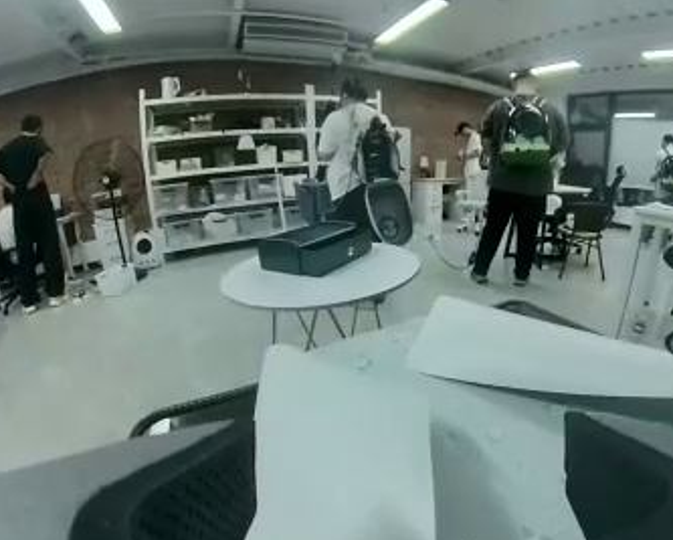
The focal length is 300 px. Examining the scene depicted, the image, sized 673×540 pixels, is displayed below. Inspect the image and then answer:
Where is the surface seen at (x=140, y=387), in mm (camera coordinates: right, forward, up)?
(-1012, 1434, -575)

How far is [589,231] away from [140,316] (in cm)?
363.6

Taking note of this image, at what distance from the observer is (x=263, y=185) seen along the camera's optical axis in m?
3.773

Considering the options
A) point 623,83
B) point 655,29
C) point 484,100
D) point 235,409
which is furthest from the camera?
point 484,100

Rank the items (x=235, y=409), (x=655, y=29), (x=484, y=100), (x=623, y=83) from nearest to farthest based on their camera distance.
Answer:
(x=235, y=409), (x=655, y=29), (x=623, y=83), (x=484, y=100)

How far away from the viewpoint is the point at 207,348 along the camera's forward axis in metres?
1.755

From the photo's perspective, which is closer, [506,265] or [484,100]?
[506,265]

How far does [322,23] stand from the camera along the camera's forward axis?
127.22 inches

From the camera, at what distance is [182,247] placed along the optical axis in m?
3.628

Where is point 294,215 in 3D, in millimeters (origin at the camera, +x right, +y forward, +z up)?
(-548, 3921, 689)

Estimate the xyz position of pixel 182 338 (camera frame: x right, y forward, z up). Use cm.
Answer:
(-97.7, 188.8, -42.3)

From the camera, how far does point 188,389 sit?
140.3 cm

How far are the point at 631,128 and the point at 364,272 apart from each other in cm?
611.6

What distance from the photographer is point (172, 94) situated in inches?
125.13

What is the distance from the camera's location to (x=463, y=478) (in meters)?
0.212

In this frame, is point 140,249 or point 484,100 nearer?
point 140,249

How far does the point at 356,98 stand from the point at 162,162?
257.0 cm

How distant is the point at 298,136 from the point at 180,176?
155.6 cm

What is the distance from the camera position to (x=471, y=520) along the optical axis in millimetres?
175

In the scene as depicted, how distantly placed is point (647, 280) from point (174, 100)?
4636 millimetres

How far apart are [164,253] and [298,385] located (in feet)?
13.944

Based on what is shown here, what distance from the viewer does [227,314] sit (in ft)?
7.108

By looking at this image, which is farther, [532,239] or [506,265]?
[506,265]
